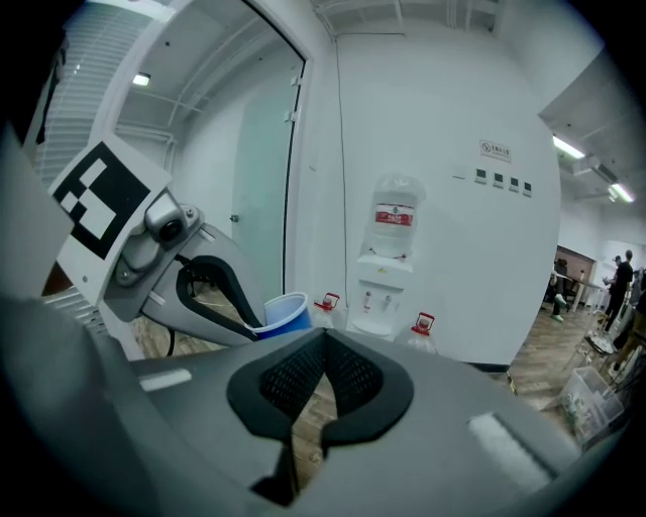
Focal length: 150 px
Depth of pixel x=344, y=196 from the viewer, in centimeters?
103.8 centimetres
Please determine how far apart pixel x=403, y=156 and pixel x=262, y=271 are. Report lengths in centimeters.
132.3 centimetres
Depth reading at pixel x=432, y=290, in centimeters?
89.2 centimetres
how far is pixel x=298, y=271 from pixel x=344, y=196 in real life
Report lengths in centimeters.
63.7 centimetres
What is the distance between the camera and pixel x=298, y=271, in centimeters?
110.8 centimetres
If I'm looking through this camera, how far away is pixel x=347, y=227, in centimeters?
106.8 centimetres
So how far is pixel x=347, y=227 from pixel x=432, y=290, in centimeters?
73.1 centimetres
